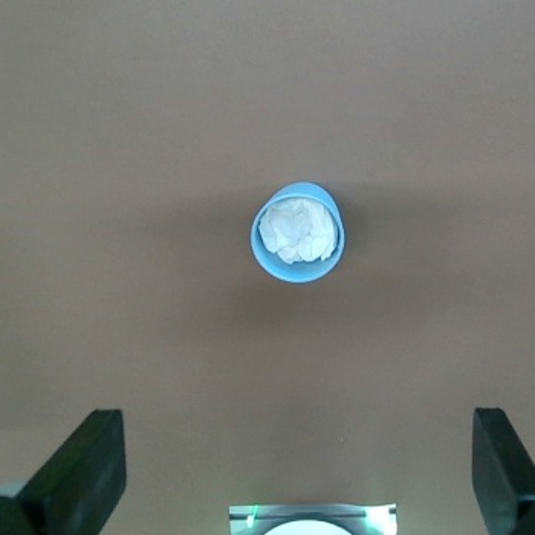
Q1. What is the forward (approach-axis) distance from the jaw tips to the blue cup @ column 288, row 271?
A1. Looks like 35.3 cm.

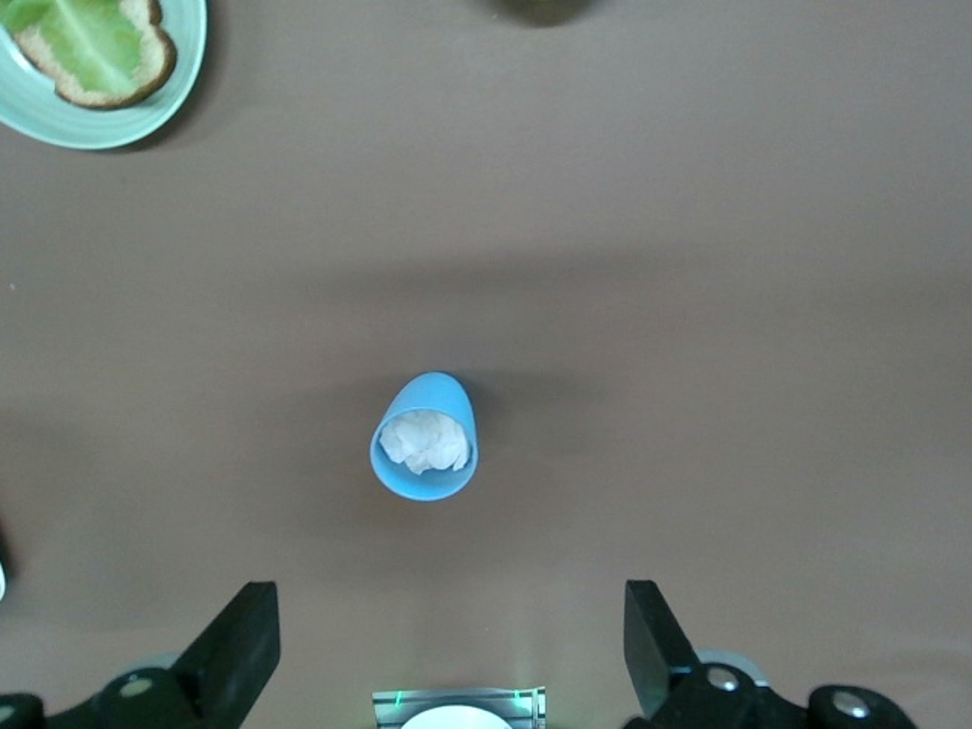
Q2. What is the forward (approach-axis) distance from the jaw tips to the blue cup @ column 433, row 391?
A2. Looks like 29.9 cm.

